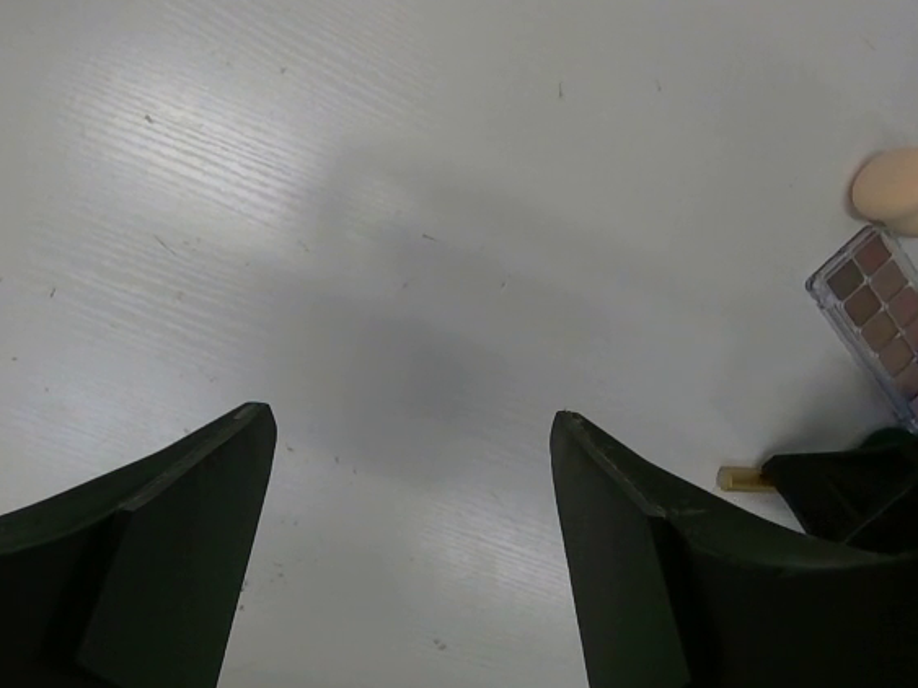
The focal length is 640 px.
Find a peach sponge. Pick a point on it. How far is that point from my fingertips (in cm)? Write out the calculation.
Where the fingertips would meet: at (407, 421), depth ≈ 14.9 cm
Peach sponge: at (899, 189), depth ≈ 32.6 cm
Ahead = object depth − fingertip depth = 32.6 − 14.9 = 17.7 cm
Right of the fingertips ≈ 24.6 cm
Down from the fingertips ≈ -9.9 cm
Distance = √(ahead² + right² + down²) = √(17.7² + 24.6² + (-9.9)²) = 31.9 cm
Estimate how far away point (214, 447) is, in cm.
11.5
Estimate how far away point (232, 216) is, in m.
0.302
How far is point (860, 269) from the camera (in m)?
0.359
